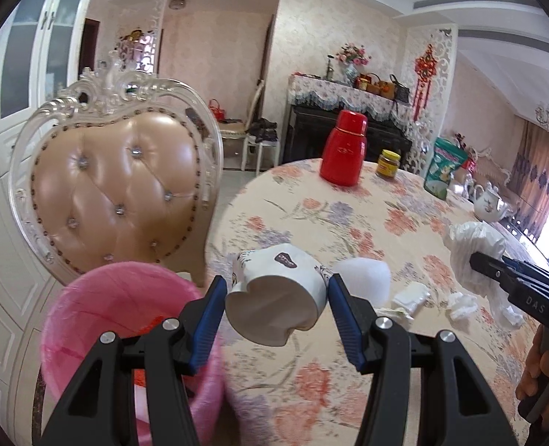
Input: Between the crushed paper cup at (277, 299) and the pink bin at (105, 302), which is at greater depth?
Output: the pink bin
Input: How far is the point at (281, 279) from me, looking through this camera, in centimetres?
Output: approximately 9.7 cm
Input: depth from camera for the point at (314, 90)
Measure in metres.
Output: approximately 2.095 m
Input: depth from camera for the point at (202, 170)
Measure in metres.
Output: approximately 0.530 m
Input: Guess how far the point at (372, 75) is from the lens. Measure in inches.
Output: approximately 86.9 in
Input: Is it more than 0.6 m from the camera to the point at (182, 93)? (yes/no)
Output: no
